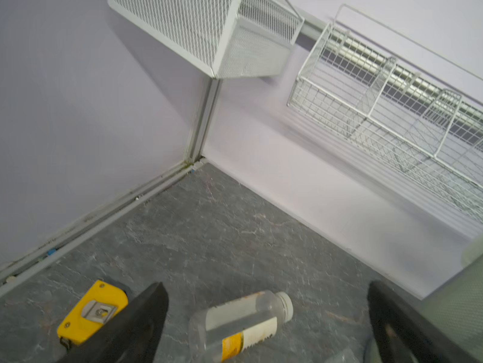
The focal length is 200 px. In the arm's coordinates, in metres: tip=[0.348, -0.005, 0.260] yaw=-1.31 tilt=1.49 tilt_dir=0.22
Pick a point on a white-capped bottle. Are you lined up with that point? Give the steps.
White-capped bottle: at (242, 326)
Spot straight below the gripper: below the image
Offset right in the image ≈ 0.062 m
Offset up in the image ≈ 0.076 m
Image right, in the arm's axes = (cos(yaw), sin(yaw)) = (cos(-1.31), sin(-1.31)) = (0.258, -0.966)
Image up, in the arm's axes = (-sin(yaw), cos(yaw)) = (0.966, 0.258)
Move = offset right * image right + offset up * image up = 0.062 * (0.258, -0.966) + 0.076 * (0.966, 0.258) = (0.089, -0.040) m
Goal = tip + move = (0.348, -0.005) + (0.089, -0.040) = (0.437, -0.045) m
Length of the move = sqrt(0.089^2 + (-0.040)^2) = 0.098 m
Lined up (within 0.02 m)? 0.098 >= 0.02, so no
